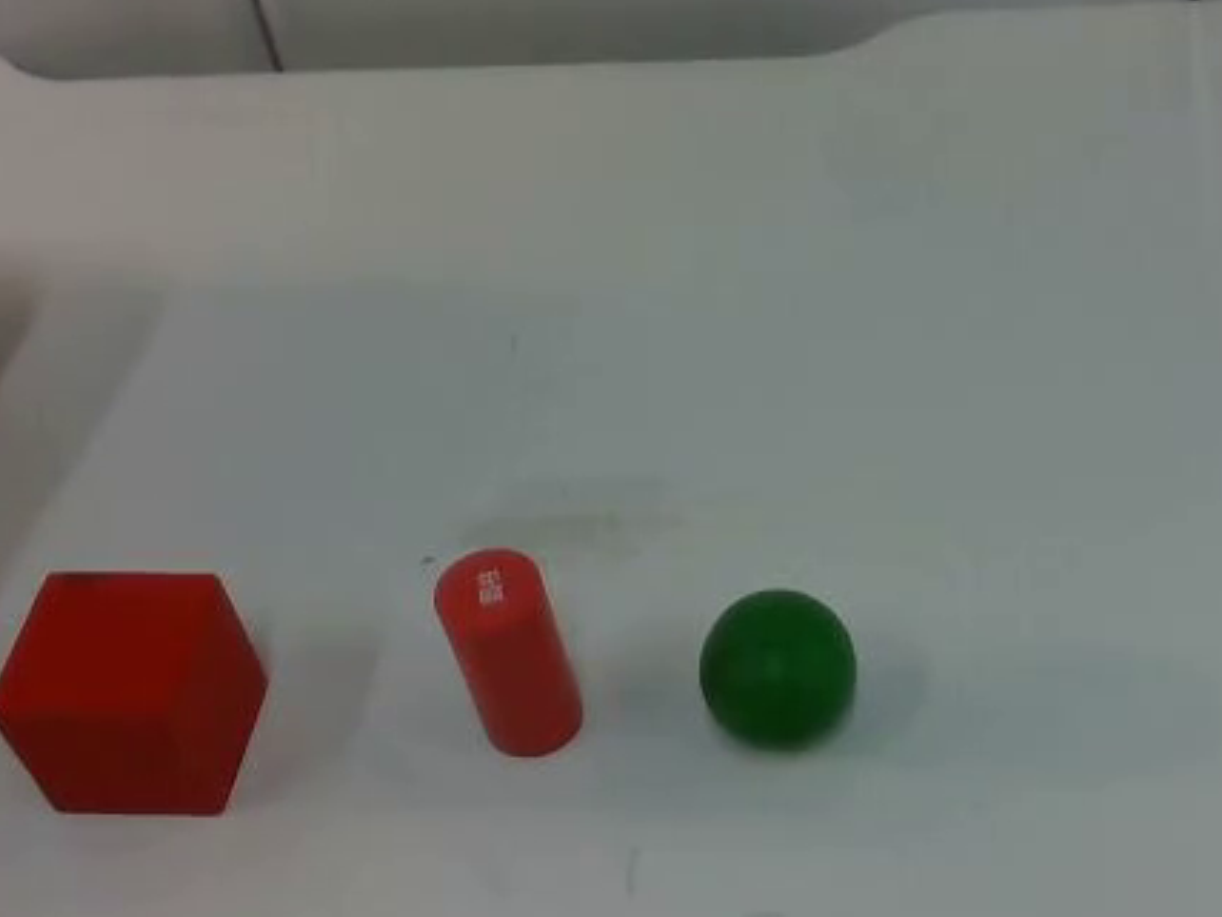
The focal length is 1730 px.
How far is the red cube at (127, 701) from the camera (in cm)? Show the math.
Physical size ~ 6.6 cm
Edge pixels: (124, 811), (132, 572)
Apparent size = sqrt((132 - 124)**2 + (811 - 572)**2) = 239 px
Distance = focal length * physical size / apparent size = 1730 * 6.6 / 239 = 47.8 cm
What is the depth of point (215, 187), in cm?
68.6
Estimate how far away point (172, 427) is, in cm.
59.5
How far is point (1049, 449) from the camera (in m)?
0.556
